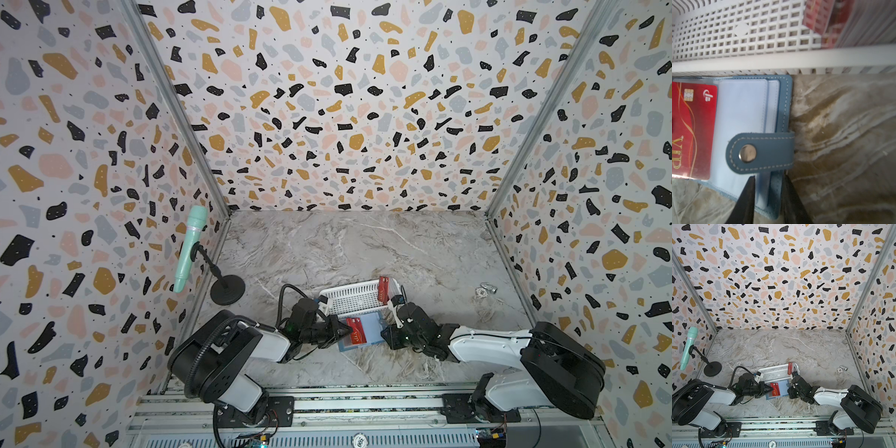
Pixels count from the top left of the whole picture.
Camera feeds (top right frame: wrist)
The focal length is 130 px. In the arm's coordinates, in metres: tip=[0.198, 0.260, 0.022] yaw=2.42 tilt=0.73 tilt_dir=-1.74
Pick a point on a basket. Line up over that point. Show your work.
Basket: at (728, 38)
Spot straight below the gripper: (767, 182)
Gap right in the image ~ -0.044 m
Gap up in the image ~ 0.125 m
Image right, in the arm's axes = (cos(yaw), sin(yaw)) = (cos(2.42), sin(2.42)) = (-0.751, 0.661)
Image up, in the arm's axes = (-sin(yaw), cos(yaw)) = (-0.661, -0.751)
Move = gap right * image right + gap up * image up = -0.044 * (-0.751, 0.661) + 0.125 * (-0.661, -0.751) = (-0.050, -0.123) m
Goal = tip + move = (0.198, 0.260) + (-0.050, -0.123) = (0.148, 0.137) m
Distance to move = sqrt((-0.050)**2 + (-0.123)**2) = 0.133 m
Already lined up (within 0.02 m)? 0.133 >= 0.02, so no
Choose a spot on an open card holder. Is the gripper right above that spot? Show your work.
Open card holder: at (783, 108)
Spot straight below the gripper: (767, 182)
Gap right in the image ~ 0.013 m
Gap up in the image ~ 0.052 m
Image right, in the arm's axes = (cos(yaw), sin(yaw)) = (cos(2.42), sin(2.42)) = (-0.751, 0.661)
Image up, in the arm's axes = (-sin(yaw), cos(yaw)) = (-0.661, -0.751)
Move = gap right * image right + gap up * image up = 0.013 * (-0.751, 0.661) + 0.052 * (-0.661, -0.751) = (-0.044, -0.030) m
Goal = tip + move = (0.198, 0.260) + (-0.044, -0.030) = (0.154, 0.230) m
Distance to move = sqrt((-0.044)**2 + (-0.030)**2) = 0.053 m
Lined up (within 0.02 m)? 0.053 >= 0.02, so no
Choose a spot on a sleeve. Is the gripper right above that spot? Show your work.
Sleeve: at (743, 116)
Spot straight below the gripper: (767, 182)
Gap right in the image ~ -0.022 m
Gap up in the image ~ 0.047 m
Image right, in the arm's axes = (cos(yaw), sin(yaw)) = (cos(2.42), sin(2.42)) = (-0.751, 0.661)
Image up, in the arm's axes = (-sin(yaw), cos(yaw)) = (-0.661, -0.751)
Move = gap right * image right + gap up * image up = -0.022 * (-0.751, 0.661) + 0.047 * (-0.661, -0.751) = (-0.015, -0.050) m
Goal = tip + move = (0.198, 0.260) + (-0.015, -0.050) = (0.183, 0.210) m
Distance to move = sqrt((-0.015)**2 + (-0.050)**2) = 0.052 m
Lined up (within 0.02 m)? 0.052 >= 0.02, so no
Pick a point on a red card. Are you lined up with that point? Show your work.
Red card: at (685, 130)
Spot straight below the gripper: (767, 182)
Gap right in the image ~ -0.082 m
Gap up in the image ~ 0.037 m
Image right, in the arm's axes = (cos(yaw), sin(yaw)) = (cos(2.42), sin(2.42)) = (-0.751, 0.661)
Image up, in the arm's axes = (-sin(yaw), cos(yaw)) = (-0.661, -0.751)
Move = gap right * image right + gap up * image up = -0.082 * (-0.751, 0.661) + 0.037 * (-0.661, -0.751) = (0.037, -0.082) m
Goal = tip + move = (0.198, 0.260) + (0.037, -0.082) = (0.235, 0.178) m
Distance to move = sqrt(0.037**2 + (-0.082)**2) = 0.090 m
Lined up (within 0.02 m)? 0.090 >= 0.02, so no
